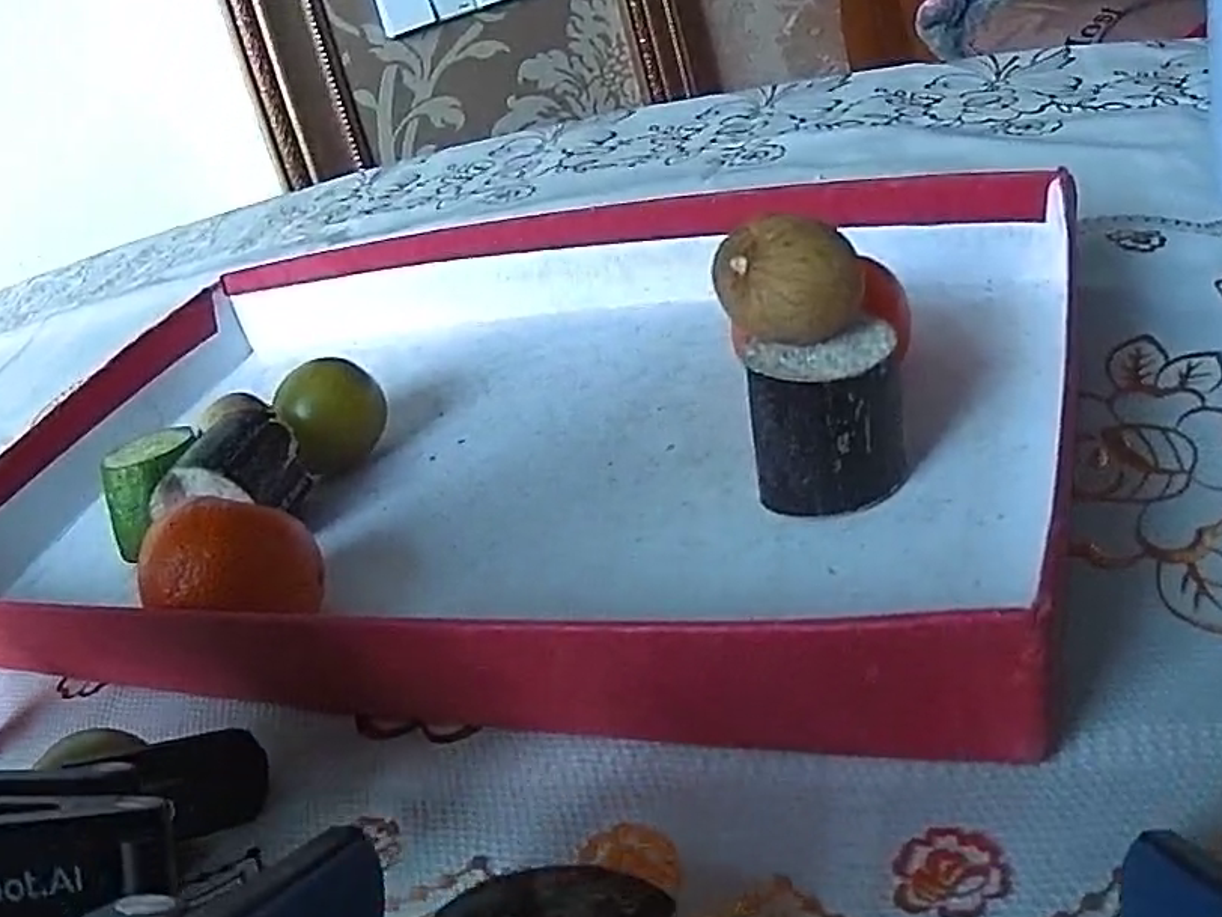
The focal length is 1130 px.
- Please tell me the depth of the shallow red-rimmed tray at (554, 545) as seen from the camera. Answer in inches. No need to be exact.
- 10 inches
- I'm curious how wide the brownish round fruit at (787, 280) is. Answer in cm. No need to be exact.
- 3 centimetres
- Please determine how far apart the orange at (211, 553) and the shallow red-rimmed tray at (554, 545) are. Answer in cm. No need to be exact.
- 8 centimetres
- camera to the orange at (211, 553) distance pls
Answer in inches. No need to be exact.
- 9 inches
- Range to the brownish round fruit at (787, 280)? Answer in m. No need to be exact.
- 0.21 metres
